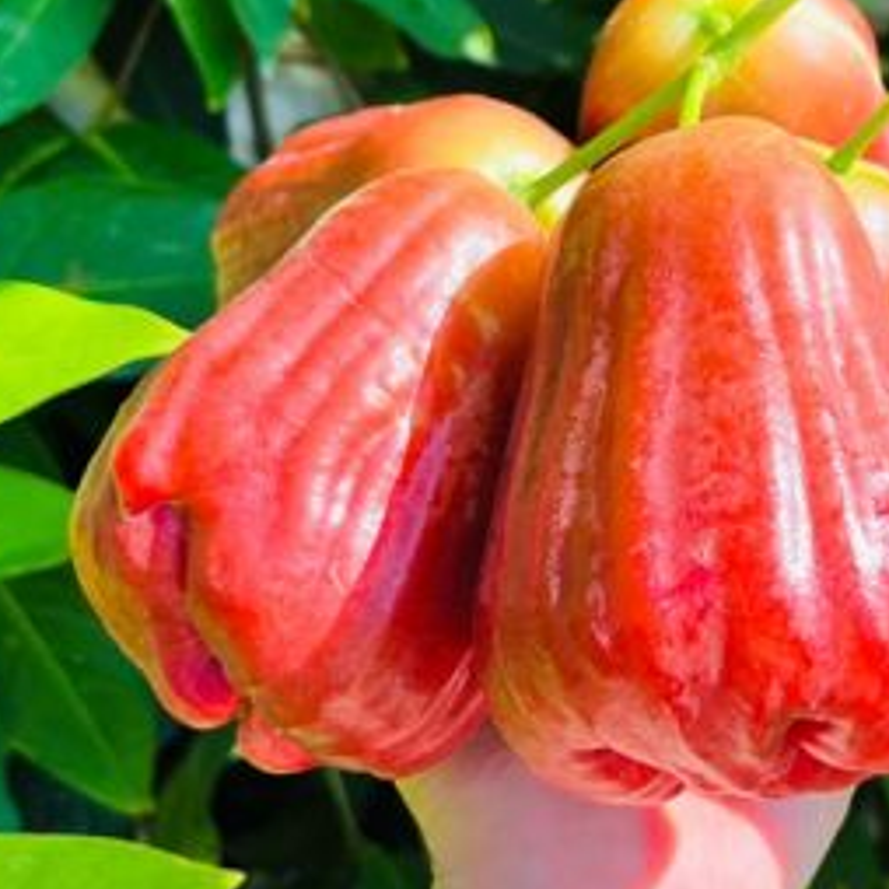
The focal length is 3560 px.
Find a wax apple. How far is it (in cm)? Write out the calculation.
Position in the image: (733, 498)
Endpoints: (698, 127), (761, 792)
Size in pixels = √((761 - 698)² + (792 - 127)²) = 668 px
True size ≈ 9.8 cm
Depth = focal length · true size / size in pixels = 3560 · 9.8 / 668 = 52.2 cm
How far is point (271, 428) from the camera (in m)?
0.535
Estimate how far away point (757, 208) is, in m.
0.535
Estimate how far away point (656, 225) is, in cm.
53.5
